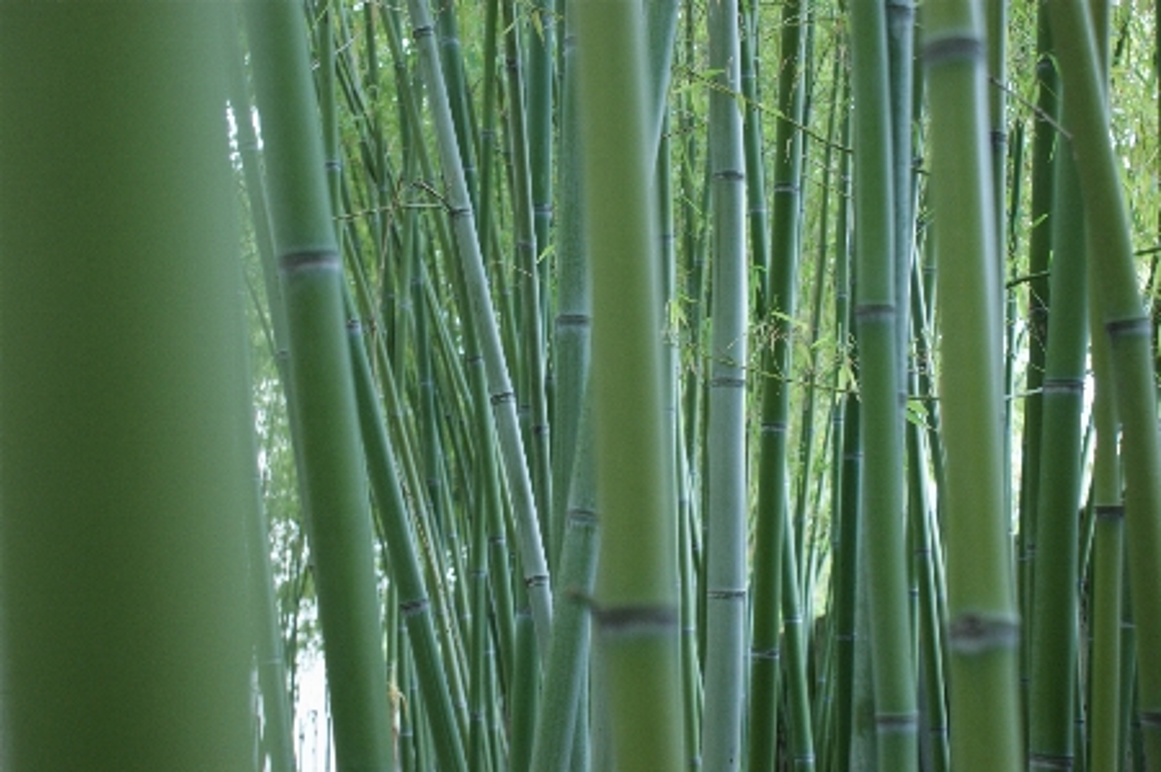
Prompt: Compute the depth of the bamboo node at x=635, y=620 in camera coordinates.
[A] 3.33 metres
[B] 1.68 metres
Response: [B] 1.68 metres

Prompt: Can you tell how far the bamboo node ring at x=984, y=633 is from the camera?
[A] 3.68 metres
[B] 1.85 metres
Response: [B] 1.85 metres

Prompt: Quick question, how long is the bamboo node ring at x=984, y=633?
[A] 0.06 metres
[B] 0.03 metres
Response: [A] 0.06 metres

